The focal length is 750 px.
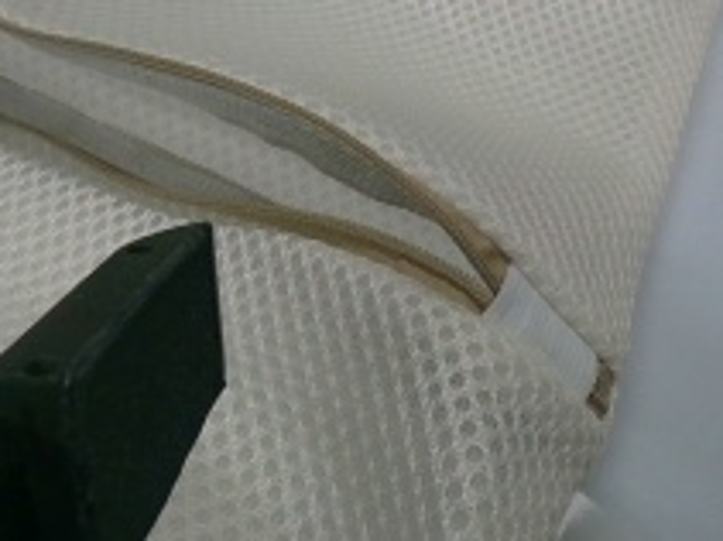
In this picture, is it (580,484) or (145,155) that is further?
(145,155)

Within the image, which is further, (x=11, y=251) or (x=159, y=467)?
(x=11, y=251)

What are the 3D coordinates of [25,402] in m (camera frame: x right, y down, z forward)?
(-0.028, 0.011, 0.066)

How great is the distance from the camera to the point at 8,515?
6.9cm

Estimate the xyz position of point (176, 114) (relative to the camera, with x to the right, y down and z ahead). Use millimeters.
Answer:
(-37, -32, 154)

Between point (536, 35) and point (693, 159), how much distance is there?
51 millimetres

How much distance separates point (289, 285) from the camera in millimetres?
134

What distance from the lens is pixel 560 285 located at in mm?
134

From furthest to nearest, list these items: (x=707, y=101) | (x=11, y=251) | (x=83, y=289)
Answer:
(x=707, y=101), (x=11, y=251), (x=83, y=289)

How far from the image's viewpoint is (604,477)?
0.425 feet

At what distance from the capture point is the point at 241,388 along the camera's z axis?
5.10 inches

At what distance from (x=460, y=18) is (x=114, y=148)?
3.67 inches

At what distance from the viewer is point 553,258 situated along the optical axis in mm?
138

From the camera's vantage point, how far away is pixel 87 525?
0.070 meters

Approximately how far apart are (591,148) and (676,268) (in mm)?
34

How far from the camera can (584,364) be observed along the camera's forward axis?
5.12 inches

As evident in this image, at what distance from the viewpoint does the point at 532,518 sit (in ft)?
0.383

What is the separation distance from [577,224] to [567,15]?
74 millimetres

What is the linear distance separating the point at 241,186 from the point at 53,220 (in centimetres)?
3.6

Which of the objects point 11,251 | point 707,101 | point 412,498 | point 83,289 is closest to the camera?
point 83,289

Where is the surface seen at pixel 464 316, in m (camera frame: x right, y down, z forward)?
(0.017, 0.007, 0.122)

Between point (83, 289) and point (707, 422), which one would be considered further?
point (707, 422)

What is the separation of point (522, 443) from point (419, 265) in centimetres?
3.6
